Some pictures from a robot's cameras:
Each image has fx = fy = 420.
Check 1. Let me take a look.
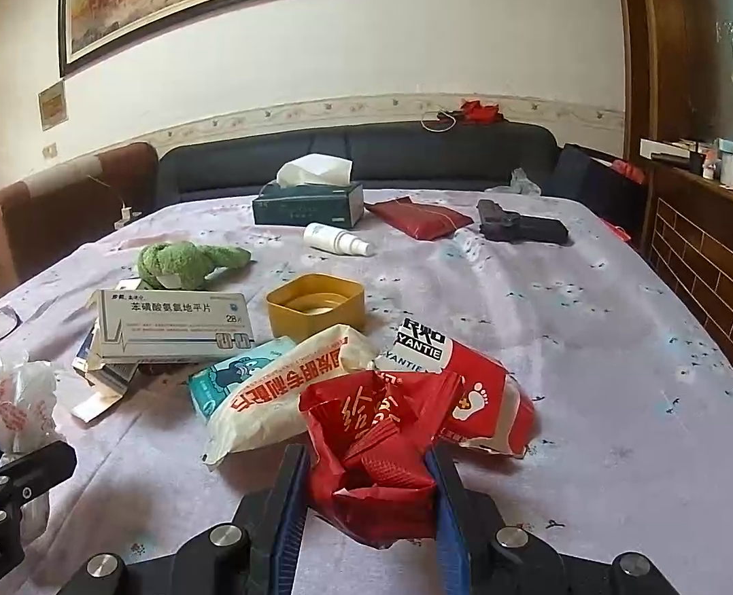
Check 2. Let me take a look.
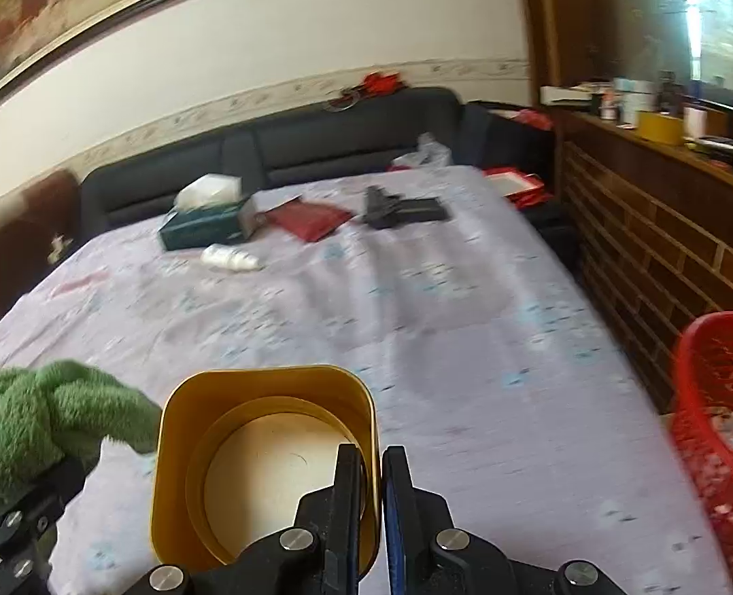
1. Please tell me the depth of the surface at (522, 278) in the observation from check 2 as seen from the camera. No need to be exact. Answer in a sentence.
The camera is 0.40 metres from the surface at (522, 278) in the observation from check 2.
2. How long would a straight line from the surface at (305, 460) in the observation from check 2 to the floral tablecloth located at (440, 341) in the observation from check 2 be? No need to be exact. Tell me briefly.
Just about 0.23 metres.
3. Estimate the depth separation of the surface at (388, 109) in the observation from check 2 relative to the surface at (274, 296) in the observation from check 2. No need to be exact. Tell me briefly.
Roughly 1.09 metres farther from the camera.
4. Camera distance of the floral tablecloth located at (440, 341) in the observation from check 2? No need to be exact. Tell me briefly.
Depth: 0.33 metres.
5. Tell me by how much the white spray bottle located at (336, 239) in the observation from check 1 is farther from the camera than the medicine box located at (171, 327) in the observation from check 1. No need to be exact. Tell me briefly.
0.23 metres, approximately.
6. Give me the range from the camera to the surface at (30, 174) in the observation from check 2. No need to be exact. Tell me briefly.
1.80 metres, roughly.
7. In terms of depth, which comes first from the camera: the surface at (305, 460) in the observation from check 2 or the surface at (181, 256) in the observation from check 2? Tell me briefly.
Closer: the surface at (305, 460) in the observation from check 2
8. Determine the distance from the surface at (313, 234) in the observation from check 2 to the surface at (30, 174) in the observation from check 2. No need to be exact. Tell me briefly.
Around 2.38 metres.
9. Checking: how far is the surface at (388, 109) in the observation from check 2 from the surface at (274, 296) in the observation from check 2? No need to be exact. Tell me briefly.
About 1.33 metres apart.
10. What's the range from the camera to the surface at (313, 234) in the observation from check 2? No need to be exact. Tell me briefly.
Roughly 0.56 metres.
